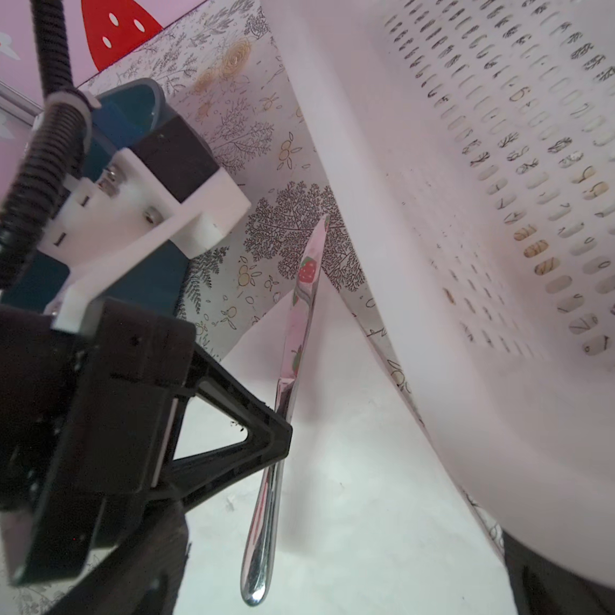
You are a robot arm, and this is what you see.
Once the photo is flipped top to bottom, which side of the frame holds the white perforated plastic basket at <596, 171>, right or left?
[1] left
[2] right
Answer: [2]
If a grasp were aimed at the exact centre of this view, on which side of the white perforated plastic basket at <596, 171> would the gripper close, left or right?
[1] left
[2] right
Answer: [1]
